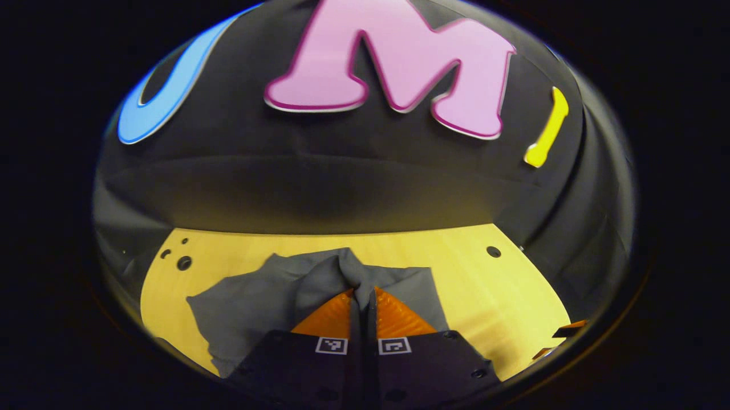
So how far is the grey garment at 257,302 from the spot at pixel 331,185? 267 mm
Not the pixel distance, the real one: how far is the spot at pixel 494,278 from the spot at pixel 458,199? 243 mm
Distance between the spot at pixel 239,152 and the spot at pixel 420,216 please 366 mm
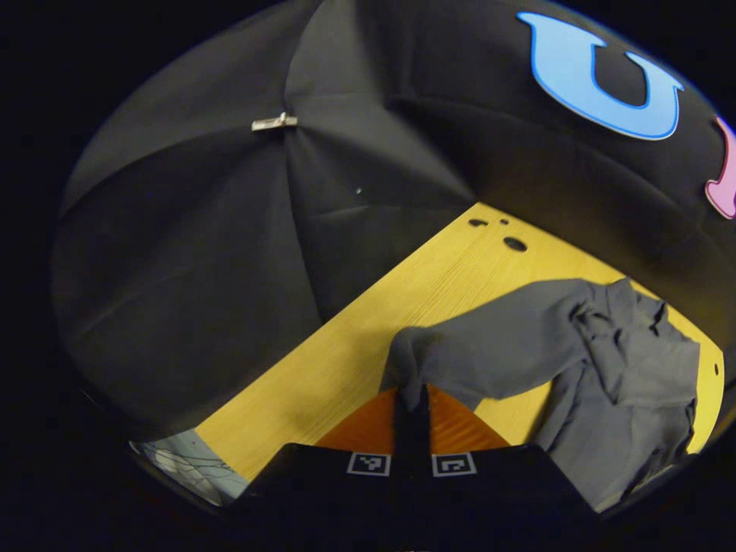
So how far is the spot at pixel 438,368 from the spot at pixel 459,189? 510 mm
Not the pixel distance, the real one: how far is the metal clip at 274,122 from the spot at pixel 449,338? 554 mm
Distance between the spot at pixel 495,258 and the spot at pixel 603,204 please 289 mm
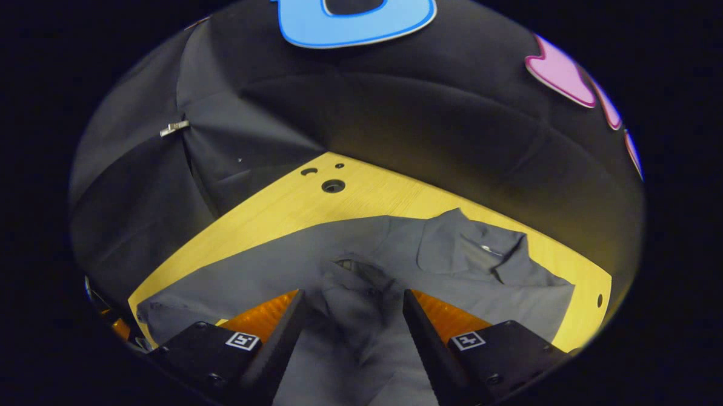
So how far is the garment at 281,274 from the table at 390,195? 281 mm
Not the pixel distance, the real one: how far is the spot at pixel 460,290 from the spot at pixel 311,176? 435 mm
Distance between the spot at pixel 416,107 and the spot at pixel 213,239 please 484 mm
